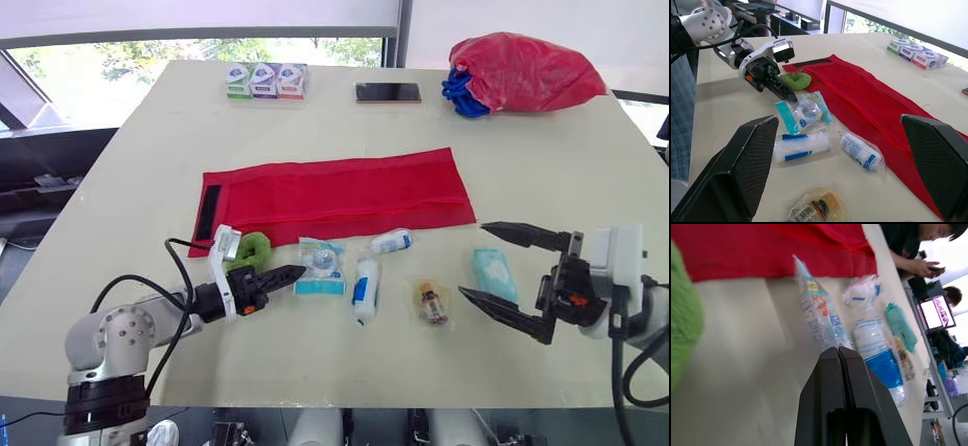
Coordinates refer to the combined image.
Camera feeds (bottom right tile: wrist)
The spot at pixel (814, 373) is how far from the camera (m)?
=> 0.077 metres.
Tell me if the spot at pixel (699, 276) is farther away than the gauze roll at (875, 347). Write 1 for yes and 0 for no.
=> 0
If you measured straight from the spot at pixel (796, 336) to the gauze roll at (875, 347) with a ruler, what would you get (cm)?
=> 9.6 centimetres.
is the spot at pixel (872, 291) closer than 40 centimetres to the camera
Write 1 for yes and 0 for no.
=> 1
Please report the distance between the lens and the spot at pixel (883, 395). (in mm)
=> 63 millimetres.
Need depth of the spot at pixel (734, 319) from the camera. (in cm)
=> 9.1 centimetres.
